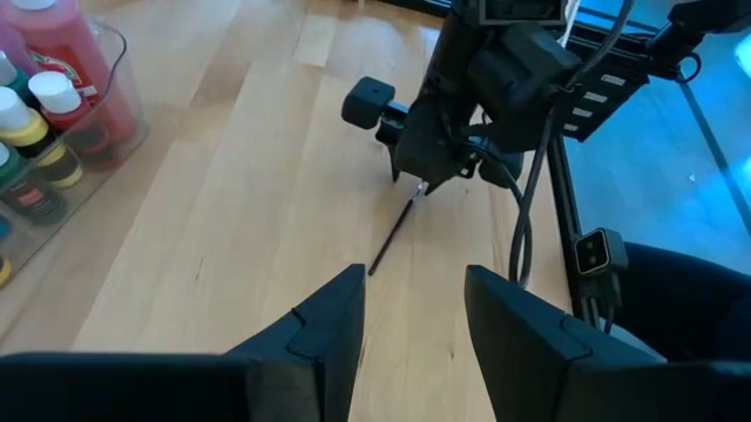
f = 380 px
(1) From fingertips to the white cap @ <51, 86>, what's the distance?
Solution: Looks like 357 mm.
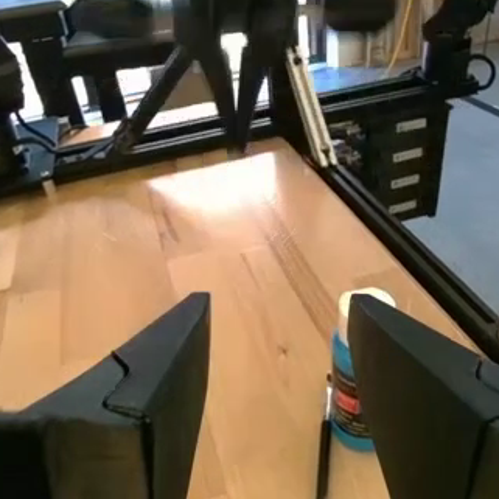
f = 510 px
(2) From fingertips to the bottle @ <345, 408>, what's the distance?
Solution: Looks like 191 mm.
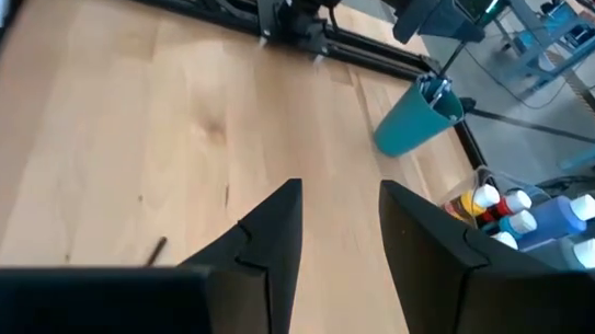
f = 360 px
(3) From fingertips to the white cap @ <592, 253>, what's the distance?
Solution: Looks like 430 mm.
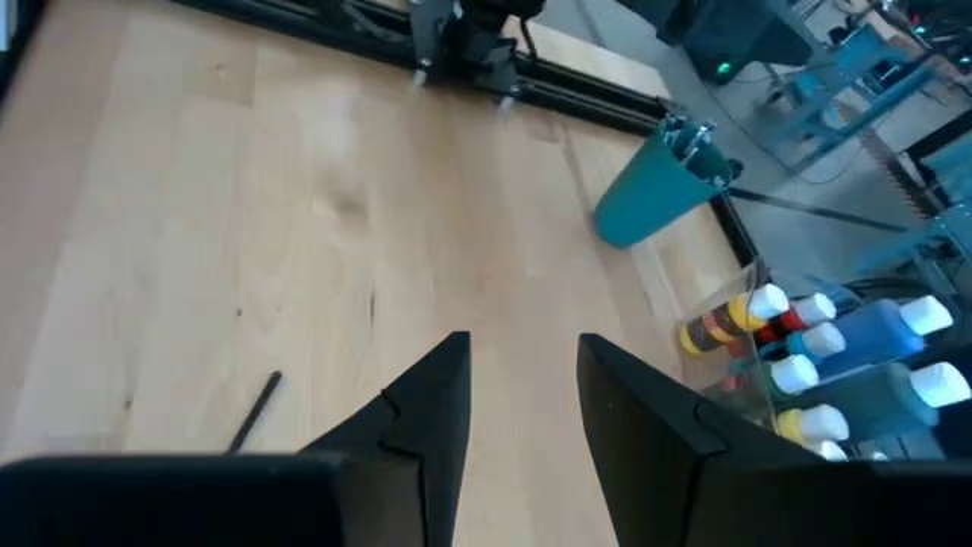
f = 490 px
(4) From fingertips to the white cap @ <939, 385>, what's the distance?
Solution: Looks like 402 mm.
